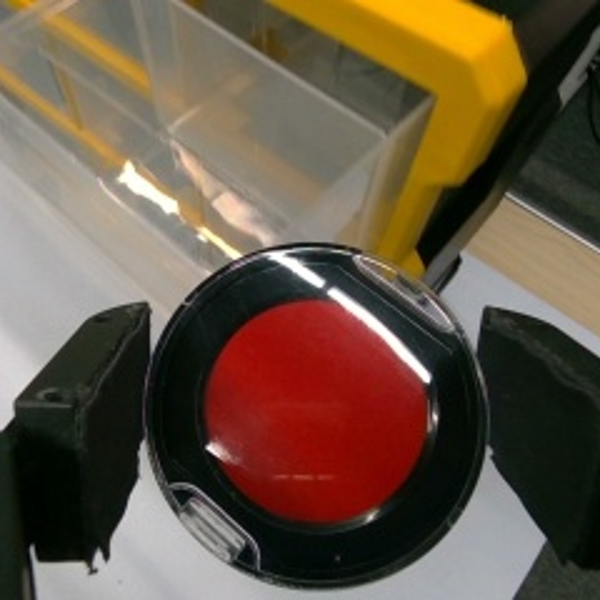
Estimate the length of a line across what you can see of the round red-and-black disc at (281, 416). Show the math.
Physical size ≈ 5.0 cm
Endpoints: (146, 416), (486, 416)
Size in the image = 486 - 146 = 340 px
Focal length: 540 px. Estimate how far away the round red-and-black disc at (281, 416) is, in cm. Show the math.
Distance = focal length * physical size / size in the image = 540 * 5.0 / 340 = 7.9 cm
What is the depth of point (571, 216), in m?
1.382
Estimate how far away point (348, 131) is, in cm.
17.2
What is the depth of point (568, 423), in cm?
7.1
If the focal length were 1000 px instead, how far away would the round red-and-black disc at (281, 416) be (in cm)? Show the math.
Distance = focal length * physical size / size in the image = 1000 * 5.0 / 340 = 14.7 cm
